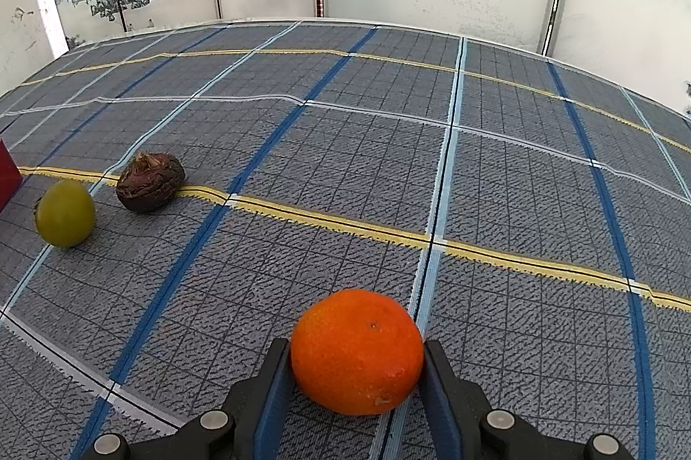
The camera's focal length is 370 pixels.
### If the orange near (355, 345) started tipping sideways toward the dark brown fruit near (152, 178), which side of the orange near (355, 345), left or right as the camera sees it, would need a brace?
Left

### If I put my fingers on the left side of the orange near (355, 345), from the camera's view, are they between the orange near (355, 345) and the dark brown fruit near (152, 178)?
Yes

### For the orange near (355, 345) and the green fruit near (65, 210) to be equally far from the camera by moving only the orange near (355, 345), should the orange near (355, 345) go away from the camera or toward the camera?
Away from the camera

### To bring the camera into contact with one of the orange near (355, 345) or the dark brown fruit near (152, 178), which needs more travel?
The dark brown fruit

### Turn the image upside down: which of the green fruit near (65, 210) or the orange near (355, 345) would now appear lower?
The green fruit

